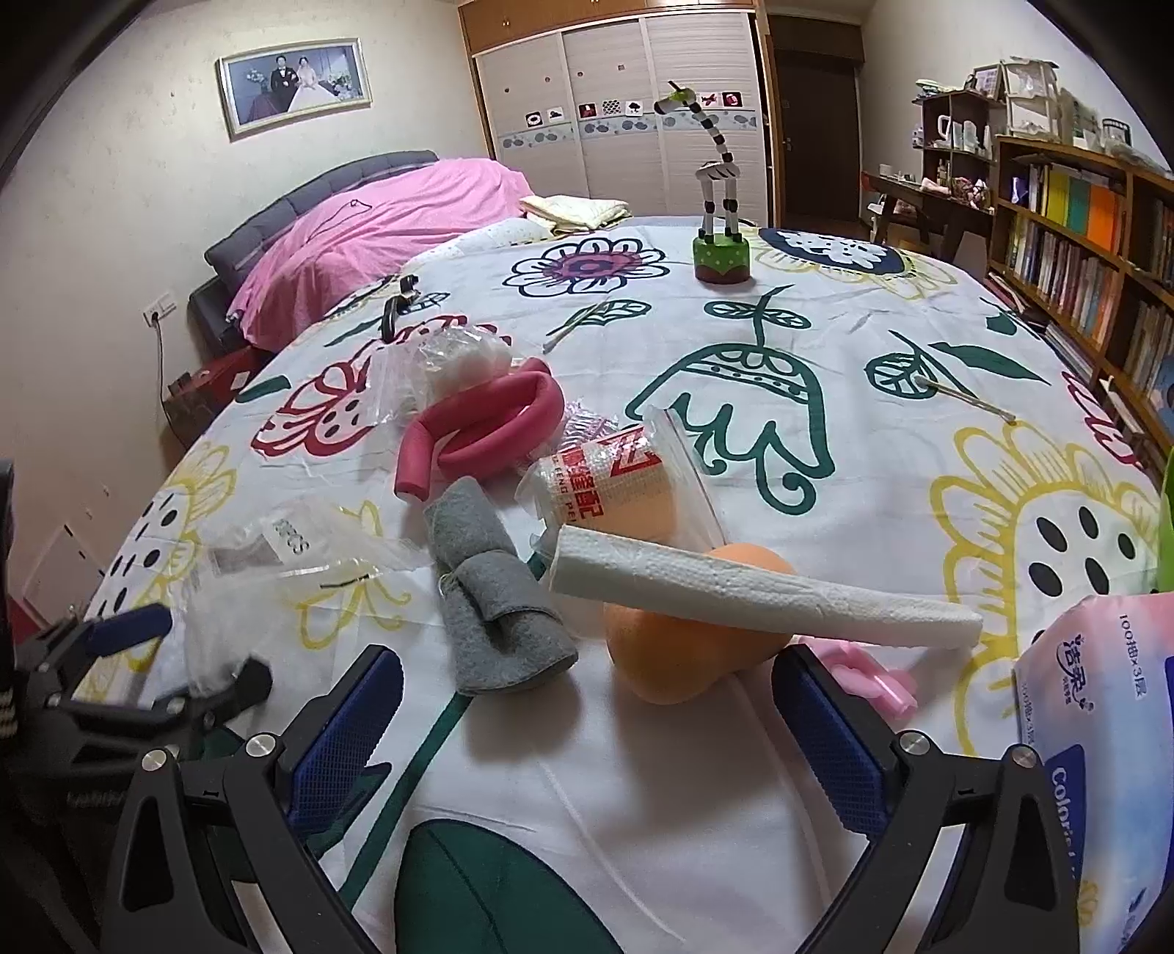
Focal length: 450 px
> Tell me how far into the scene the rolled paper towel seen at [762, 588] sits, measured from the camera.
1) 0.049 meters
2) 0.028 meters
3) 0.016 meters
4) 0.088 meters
4) 0.088 meters
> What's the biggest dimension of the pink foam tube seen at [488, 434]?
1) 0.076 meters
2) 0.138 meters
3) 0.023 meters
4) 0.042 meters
1) 0.076 meters
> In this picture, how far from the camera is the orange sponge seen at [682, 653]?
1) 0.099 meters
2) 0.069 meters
1) 0.099 meters
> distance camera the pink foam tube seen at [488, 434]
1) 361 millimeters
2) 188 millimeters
2) 188 millimeters
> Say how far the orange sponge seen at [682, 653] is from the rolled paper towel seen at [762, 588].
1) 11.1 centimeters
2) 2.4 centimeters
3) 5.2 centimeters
2) 2.4 centimeters
